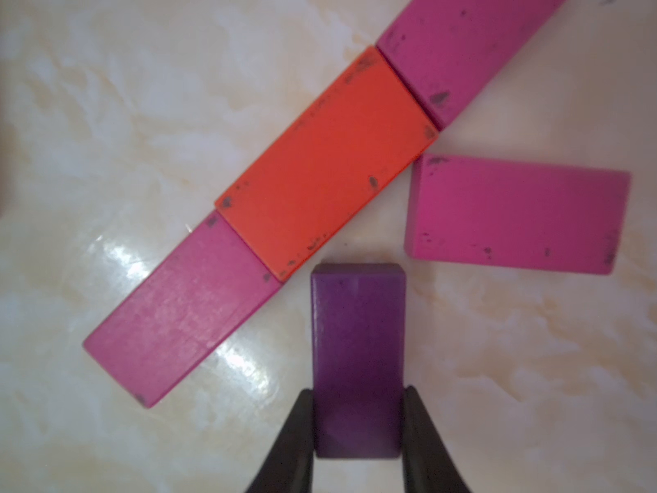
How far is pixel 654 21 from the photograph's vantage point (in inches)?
3.05

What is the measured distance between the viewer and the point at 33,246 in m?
0.105

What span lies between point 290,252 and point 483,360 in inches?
3.10

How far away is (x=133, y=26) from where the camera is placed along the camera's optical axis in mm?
91

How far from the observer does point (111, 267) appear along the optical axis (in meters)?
0.104

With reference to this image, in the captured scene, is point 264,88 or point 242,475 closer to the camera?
point 264,88

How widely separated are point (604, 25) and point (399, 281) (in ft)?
0.322

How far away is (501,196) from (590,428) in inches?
3.73

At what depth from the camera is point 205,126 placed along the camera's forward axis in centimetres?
9.4

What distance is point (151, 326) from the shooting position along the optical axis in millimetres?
90

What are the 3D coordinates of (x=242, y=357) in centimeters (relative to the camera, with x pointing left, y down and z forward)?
(3.1, 3.8, 10.5)

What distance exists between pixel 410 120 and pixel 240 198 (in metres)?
0.053

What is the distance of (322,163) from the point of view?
8.0 cm

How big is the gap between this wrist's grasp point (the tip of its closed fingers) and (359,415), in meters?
0.010

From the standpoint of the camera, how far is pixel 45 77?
96 mm

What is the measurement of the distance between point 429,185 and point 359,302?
38mm

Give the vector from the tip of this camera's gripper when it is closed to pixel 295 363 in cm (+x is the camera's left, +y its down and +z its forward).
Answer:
(2.0, -1.1, 0.9)

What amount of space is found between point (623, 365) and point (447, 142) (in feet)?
0.330

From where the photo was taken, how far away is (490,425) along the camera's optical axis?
10.0 centimetres

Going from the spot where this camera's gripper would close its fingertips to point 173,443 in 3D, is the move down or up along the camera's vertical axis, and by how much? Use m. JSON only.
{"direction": "down", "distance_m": 0.020}

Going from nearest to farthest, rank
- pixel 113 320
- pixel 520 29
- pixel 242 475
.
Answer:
pixel 520 29 → pixel 113 320 → pixel 242 475

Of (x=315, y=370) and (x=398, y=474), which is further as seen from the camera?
(x=398, y=474)

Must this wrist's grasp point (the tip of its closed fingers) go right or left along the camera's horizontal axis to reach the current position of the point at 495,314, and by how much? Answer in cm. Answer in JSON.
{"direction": "right", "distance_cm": 5.2}

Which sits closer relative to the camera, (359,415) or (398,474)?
(359,415)

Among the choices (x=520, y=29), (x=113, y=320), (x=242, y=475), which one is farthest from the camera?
(x=242, y=475)

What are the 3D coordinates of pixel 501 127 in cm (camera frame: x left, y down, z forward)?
(-5.7, -3.7, 8.7)

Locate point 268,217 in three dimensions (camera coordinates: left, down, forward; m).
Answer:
(0.017, -0.008, 0.083)
